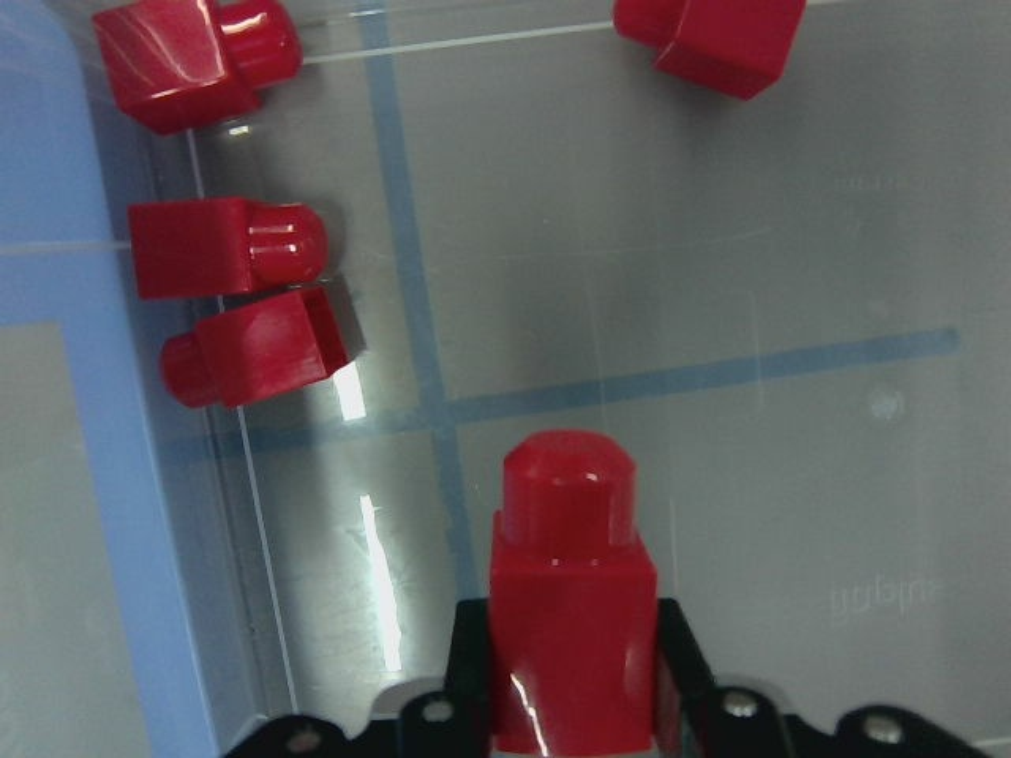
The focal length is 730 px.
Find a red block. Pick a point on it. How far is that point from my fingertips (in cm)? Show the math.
Where the fingertips would meet: at (566, 644), depth ~ 16.0 cm
Red block: at (574, 575), depth ~ 13.8 cm
Ahead = object depth - fingertip depth = 13.8 - 16.0 = -2.2 cm
Right of the fingertips ~ 0.0 cm
Down from the fingertips ~ -2.1 cm
Total distance = sqrt(ahead**2 + right**2 + down**2) = sqrt((-2.2)**2 + 0.0**2 + (-2.1)**2) = 3.0 cm
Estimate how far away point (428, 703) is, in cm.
11.4
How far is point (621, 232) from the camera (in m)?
0.277
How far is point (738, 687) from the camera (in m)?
0.117
